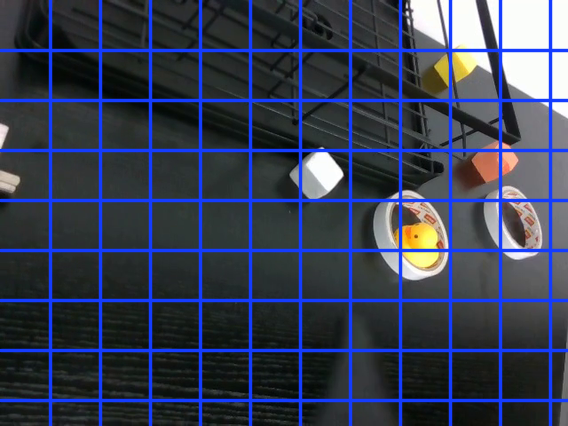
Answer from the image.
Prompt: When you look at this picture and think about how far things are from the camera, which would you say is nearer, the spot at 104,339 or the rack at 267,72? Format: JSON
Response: {"result": "spot at 104,339"}

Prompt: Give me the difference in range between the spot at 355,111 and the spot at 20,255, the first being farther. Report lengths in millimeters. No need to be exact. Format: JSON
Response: {"result_mm": 218}

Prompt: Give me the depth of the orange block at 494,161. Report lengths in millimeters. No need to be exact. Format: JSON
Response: {"result_mm": 709}

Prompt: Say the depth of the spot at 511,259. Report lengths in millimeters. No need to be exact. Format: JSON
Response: {"result_mm": 692}

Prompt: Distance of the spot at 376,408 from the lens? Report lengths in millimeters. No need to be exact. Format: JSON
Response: {"result_mm": 482}

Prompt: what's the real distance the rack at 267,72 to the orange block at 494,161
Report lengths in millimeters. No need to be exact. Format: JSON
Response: {"result_mm": 353}

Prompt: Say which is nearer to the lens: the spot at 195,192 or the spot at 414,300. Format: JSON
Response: {"result": "spot at 195,192"}

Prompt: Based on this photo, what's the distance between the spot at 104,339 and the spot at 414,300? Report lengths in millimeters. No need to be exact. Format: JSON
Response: {"result_mm": 322}

